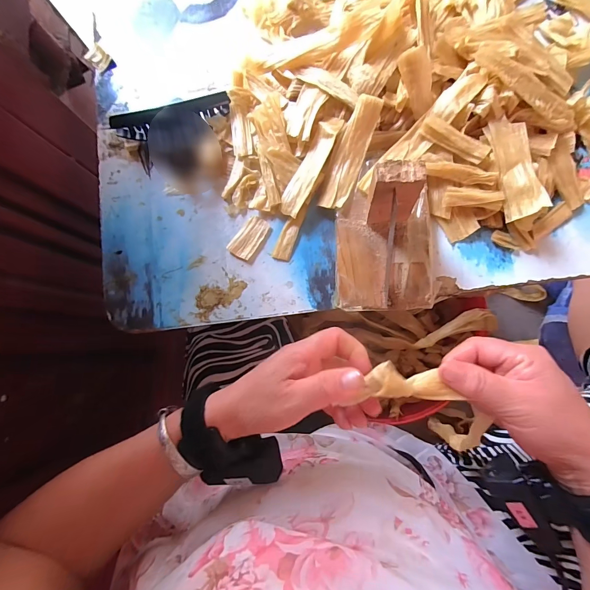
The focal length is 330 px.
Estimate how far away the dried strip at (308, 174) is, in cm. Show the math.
Edges: (335, 118), (285, 215)
Real size ≈ 10.7 cm
Apparent size = √((335 - 285)² + (215 - 118)²) = 109 px
Distance from the camera = focal length · real size / apparent size = 330 · 10.7 / 109 = 32.4 cm
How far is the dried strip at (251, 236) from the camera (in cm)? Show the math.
Edges: (264, 219), (236, 257)
Real size ≈ 4.9 cm
Apparent size = √((264 - 236)² + (257 - 219)²) = 47 px
Distance from the camera = focal length · real size / apparent size = 330 · 4.9 / 47 = 34.4 cm
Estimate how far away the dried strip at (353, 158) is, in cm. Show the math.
Edges: (371, 95), (329, 208)
Real size ≈ 11.6 cm
Apparent size = √((371 - 329)² + (208 - 95)²) = 121 px
Distance from the camera = focal length · real size / apparent size = 330 · 11.6 / 121 = 31.6 cm
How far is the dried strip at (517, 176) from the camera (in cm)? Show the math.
Edges: (497, 120), (529, 216)
Real size ≈ 9.3 cm
Apparent size = √((529 - 497)² + (216 - 120)²) = 101 px
Distance from the camera = focal length · real size / apparent size = 330 · 9.3 / 101 = 30.4 cm
